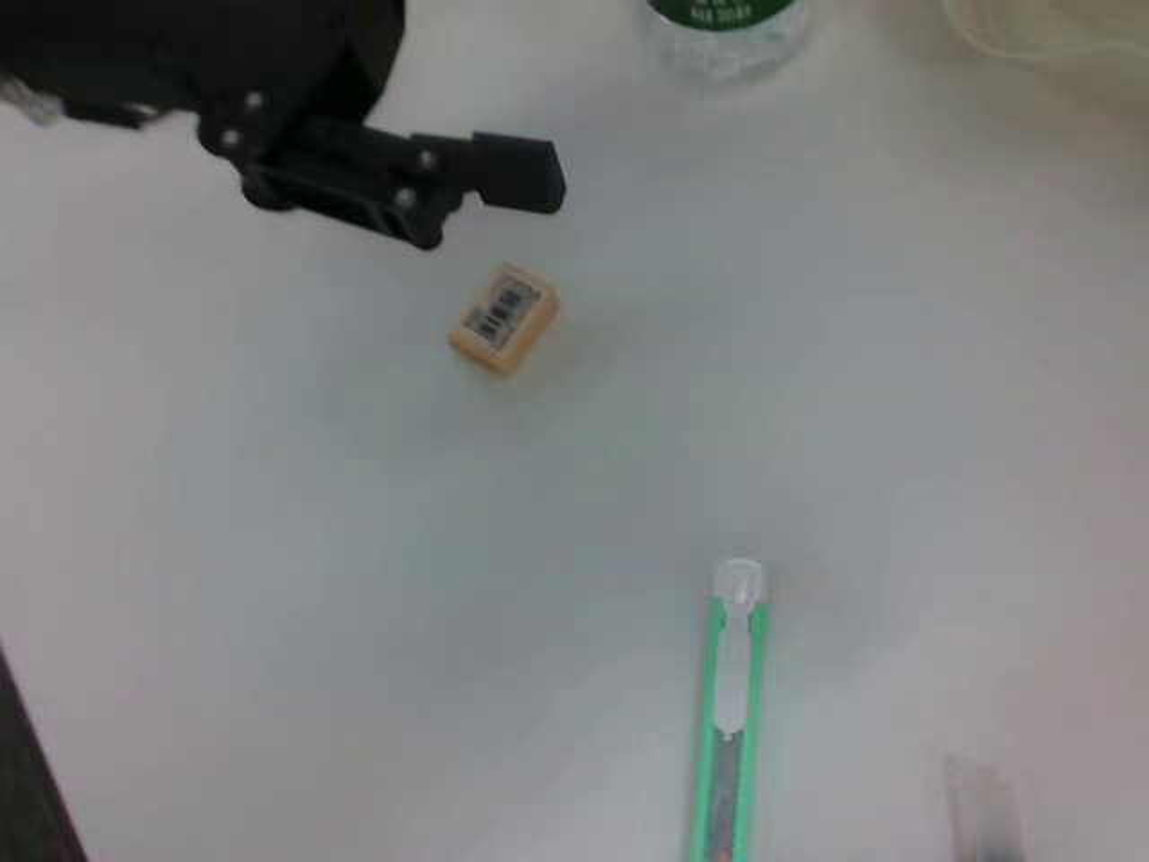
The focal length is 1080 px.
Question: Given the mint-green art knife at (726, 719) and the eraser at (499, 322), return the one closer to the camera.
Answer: the mint-green art knife

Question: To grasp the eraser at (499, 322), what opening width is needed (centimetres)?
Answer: ~2.3 centimetres

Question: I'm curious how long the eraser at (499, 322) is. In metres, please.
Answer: ~0.034 metres

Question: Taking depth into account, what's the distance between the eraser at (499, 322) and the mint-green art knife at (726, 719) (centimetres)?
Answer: ~13.9 centimetres

